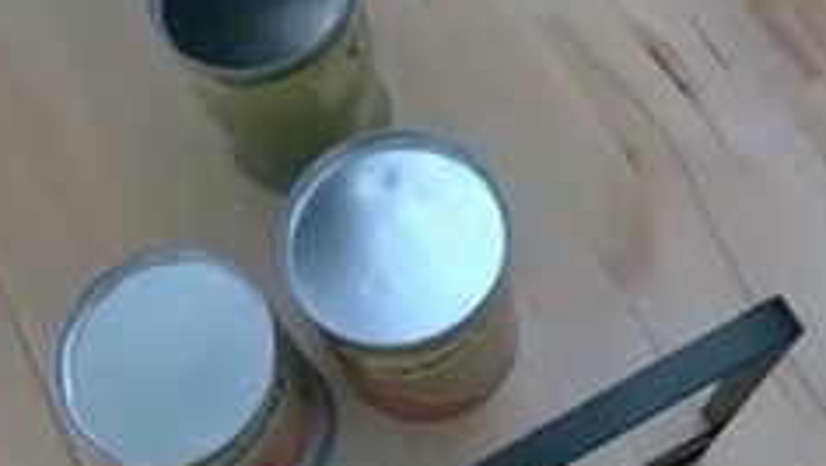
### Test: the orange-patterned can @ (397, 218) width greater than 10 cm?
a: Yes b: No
b

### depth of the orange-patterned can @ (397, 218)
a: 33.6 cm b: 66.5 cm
a

